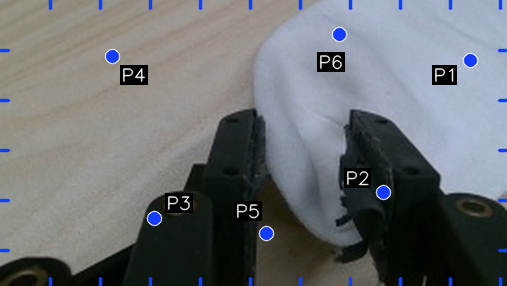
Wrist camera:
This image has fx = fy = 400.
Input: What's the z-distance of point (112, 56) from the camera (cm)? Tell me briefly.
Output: The camera sees point (112, 56) at a depth of 13.1 centimetres.
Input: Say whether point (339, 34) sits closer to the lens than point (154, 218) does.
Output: Nope.
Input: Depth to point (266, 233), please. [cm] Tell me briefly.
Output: The depth of point (266, 233) is 10.9 centimetres.
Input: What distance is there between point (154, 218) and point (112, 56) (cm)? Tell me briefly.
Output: The distance of point (154, 218) from point (112, 56) is about 8.2 centimetres.
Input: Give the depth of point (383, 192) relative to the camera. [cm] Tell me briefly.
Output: The z-distance from the camera to point (383, 192) is 7.6 centimetres.
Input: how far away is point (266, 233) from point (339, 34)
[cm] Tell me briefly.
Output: Taking depth into account, point (339, 34) and point (266, 233) are 6.0 centimetres apart.
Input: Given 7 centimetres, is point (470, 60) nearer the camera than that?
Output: Nope.
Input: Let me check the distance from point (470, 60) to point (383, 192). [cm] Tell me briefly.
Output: The Euclidean distance from point (470, 60) to point (383, 192) measures 7.4 centimetres.
